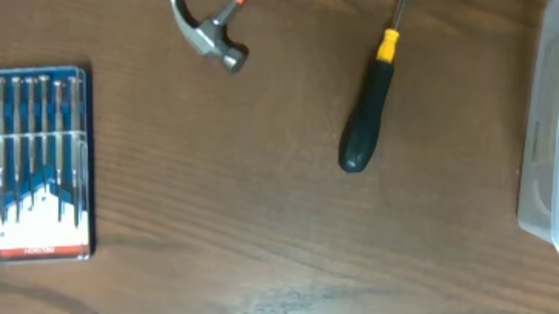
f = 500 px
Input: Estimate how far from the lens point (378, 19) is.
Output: 0.34 m
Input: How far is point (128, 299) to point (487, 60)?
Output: 0.30 m
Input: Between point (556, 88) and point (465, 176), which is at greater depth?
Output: Point (465, 176)
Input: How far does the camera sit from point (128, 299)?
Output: 0.36 m
